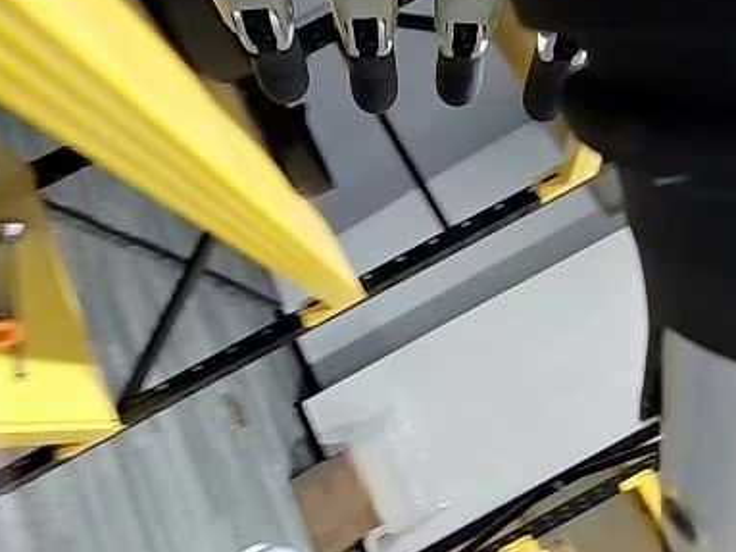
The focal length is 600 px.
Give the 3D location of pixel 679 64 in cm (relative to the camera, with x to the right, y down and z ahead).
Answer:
(2.9, -1.9, 5.3)

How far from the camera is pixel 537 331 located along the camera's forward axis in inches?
70.93

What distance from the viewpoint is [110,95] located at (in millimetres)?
261

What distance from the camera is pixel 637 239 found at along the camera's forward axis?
71 millimetres

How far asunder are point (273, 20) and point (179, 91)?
0.232m

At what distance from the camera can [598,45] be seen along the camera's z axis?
0.060 m

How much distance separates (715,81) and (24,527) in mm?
899

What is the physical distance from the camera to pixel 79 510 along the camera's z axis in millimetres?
854

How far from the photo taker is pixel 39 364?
650mm

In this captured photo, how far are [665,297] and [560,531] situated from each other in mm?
1564

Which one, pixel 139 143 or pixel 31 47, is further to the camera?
pixel 139 143

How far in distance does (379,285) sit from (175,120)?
0.472 meters

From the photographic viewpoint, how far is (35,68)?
0.233 metres

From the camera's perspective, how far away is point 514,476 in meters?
1.662

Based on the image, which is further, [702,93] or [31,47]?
[31,47]

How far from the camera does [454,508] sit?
1.662 metres

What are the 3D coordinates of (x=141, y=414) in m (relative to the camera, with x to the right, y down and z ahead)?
(-0.268, 0.164, 0.740)

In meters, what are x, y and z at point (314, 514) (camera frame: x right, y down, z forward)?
(-0.128, 0.574, 1.490)

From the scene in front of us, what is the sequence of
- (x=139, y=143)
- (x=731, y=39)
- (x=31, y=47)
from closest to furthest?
(x=731, y=39) → (x=31, y=47) → (x=139, y=143)

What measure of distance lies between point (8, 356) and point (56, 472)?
30.8 cm

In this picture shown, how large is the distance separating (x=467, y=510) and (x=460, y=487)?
0.199 ft

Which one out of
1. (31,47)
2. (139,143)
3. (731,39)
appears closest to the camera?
(731,39)
